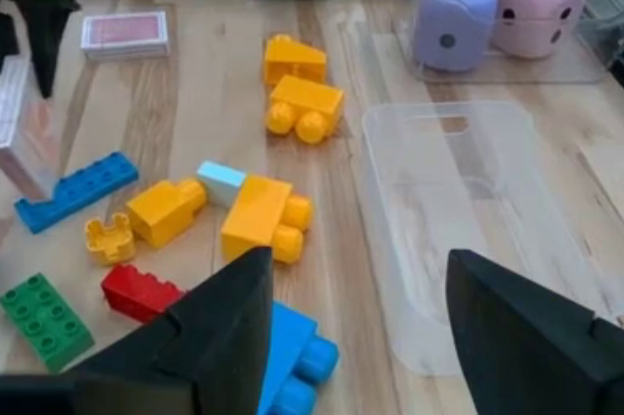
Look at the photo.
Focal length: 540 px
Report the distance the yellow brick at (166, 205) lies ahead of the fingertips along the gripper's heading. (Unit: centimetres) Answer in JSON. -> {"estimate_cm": 28.3}
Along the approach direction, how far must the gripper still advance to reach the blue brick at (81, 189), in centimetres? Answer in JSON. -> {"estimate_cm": 31.8}
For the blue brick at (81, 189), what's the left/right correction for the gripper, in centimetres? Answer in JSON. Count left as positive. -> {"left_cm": 20.1}
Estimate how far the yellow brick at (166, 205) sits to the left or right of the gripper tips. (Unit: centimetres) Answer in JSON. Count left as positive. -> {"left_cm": 12.2}
